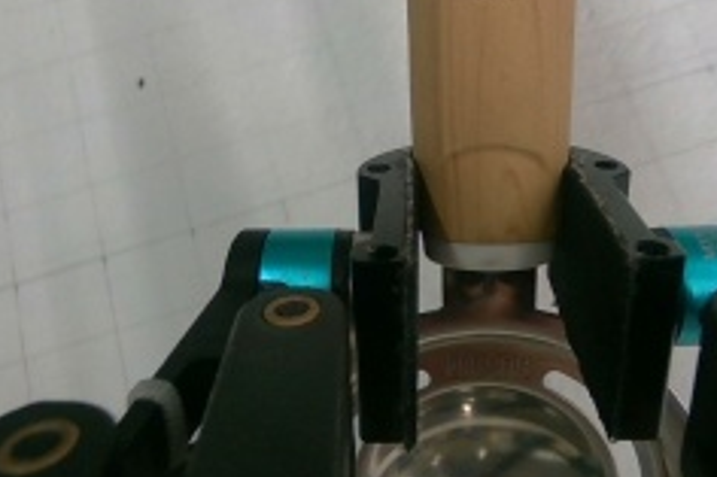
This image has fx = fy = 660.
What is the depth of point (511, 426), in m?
0.085
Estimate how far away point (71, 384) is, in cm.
16.2
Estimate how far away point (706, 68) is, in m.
0.176
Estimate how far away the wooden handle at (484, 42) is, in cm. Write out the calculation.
Actual size ≈ 2.3 cm
Opposite edges: (411, 42), (572, 42)
Size in pixels = 572 - 411 = 161 px
Distance from the camera = focal length * actual size / size in pixels = 660 * 2.3 / 161 = 9.4 cm
